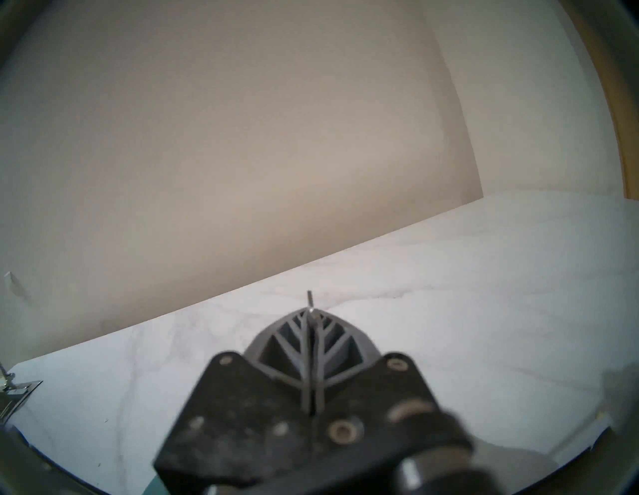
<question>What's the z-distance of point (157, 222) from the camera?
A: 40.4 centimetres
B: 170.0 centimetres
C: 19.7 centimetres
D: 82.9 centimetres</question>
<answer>D</answer>
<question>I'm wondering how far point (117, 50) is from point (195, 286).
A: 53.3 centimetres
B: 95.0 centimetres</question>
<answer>B</answer>
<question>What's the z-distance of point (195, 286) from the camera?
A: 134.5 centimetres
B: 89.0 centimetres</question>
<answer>B</answer>
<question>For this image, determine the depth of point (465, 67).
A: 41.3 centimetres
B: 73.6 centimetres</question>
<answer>B</answer>
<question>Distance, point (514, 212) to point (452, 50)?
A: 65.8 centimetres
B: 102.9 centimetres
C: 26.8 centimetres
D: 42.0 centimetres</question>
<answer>A</answer>
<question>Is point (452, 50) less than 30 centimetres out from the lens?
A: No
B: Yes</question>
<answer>A</answer>
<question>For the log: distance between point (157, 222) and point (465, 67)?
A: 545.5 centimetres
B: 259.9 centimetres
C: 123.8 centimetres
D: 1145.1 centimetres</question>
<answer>C</answer>
